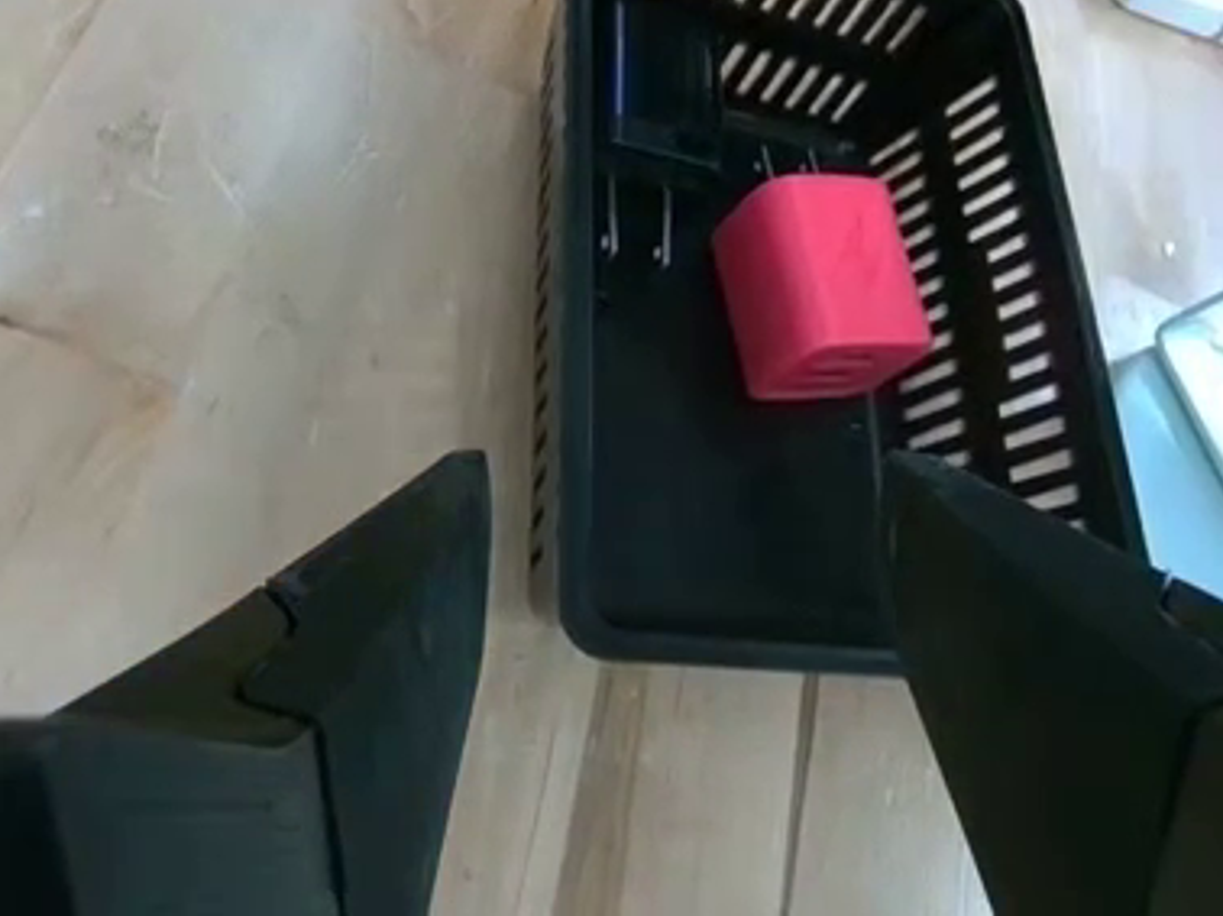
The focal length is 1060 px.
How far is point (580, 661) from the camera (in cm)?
19.3
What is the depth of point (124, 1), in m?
0.208
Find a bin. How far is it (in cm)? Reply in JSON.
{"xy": [645, 529], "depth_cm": 20.7}
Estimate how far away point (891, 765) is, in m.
0.211
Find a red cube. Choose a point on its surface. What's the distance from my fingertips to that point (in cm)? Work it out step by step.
Where the fingertips would meet: pixel (709, 515), depth ≈ 10.9 cm
Red cube: pixel (813, 286), depth ≈ 21.1 cm
Ahead = object depth - fingertip depth = 21.1 - 10.9 = 10.2 cm
Right of the fingertips ≈ 3.1 cm
Down from the fingertips ≈ -2.8 cm
Straight-line distance = sqrt(ahead^2 + right^2 + down^2) = sqrt(10.2^2 + 3.1^2 + (-2.8)^2) = 11.0 cm
